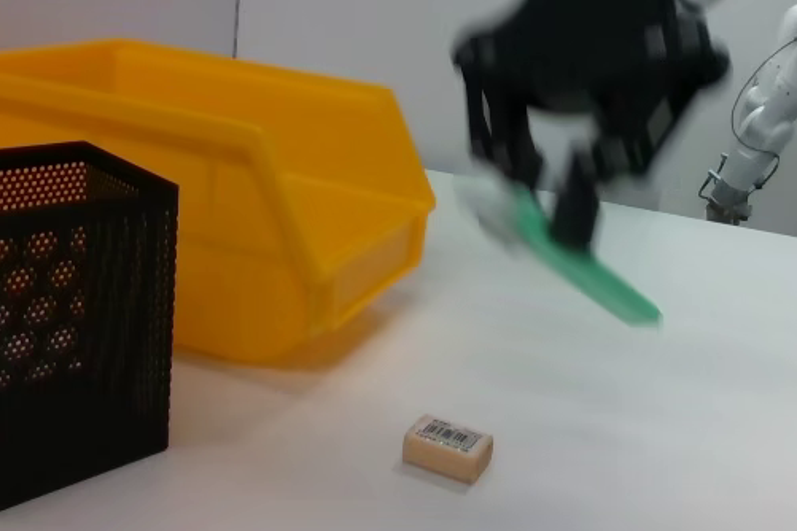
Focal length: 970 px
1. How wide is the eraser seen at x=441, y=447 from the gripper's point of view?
2.1 centimetres
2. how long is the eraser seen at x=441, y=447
3.5 centimetres
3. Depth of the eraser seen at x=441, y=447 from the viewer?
38.8 centimetres
